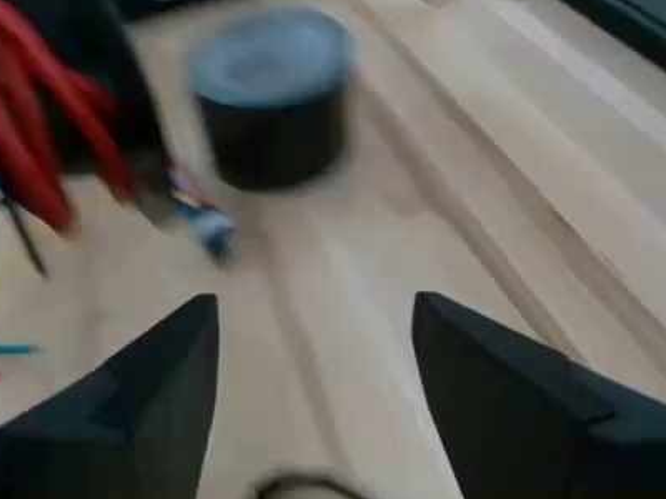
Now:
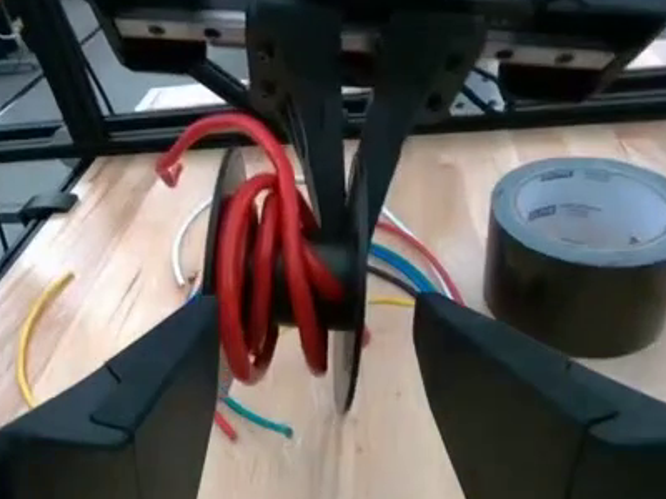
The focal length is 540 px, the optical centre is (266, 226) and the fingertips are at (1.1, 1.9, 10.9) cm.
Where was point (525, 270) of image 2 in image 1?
[233, 130]
